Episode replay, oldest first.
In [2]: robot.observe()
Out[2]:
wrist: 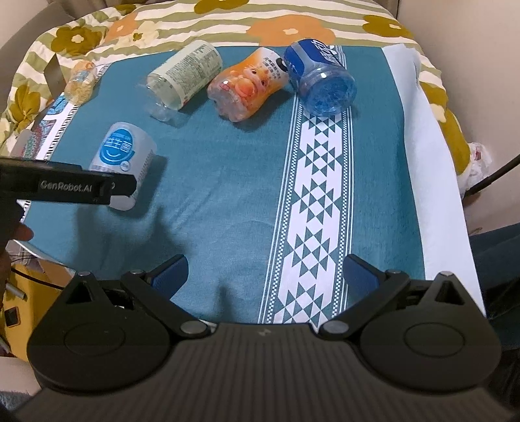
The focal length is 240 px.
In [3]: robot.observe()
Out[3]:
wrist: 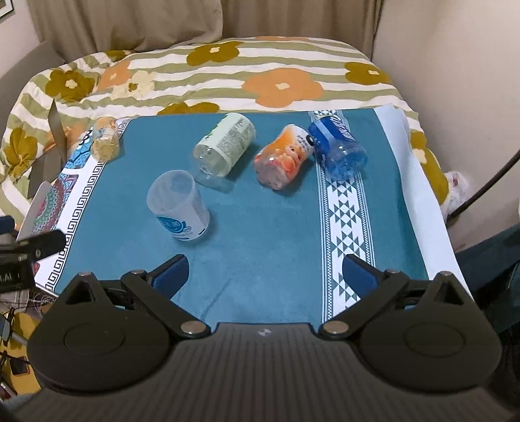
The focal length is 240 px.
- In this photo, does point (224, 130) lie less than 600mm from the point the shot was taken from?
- yes
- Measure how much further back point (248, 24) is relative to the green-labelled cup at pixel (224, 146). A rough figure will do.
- That's about 819mm.
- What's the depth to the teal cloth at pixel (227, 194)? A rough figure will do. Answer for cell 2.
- It's roughly 235mm from the lens.
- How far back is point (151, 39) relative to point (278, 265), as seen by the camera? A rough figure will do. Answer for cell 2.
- 559mm farther.
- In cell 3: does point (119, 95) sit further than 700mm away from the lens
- yes
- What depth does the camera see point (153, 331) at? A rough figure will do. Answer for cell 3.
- About 52mm.
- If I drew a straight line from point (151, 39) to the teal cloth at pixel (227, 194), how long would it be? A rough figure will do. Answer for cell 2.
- Around 956mm.
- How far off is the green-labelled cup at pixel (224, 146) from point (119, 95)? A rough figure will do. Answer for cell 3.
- About 915mm apart.
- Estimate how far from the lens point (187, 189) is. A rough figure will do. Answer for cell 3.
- Around 278mm.
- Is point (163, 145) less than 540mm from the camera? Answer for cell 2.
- yes
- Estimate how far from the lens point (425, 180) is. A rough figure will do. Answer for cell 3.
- The camera is 279mm from point (425, 180).
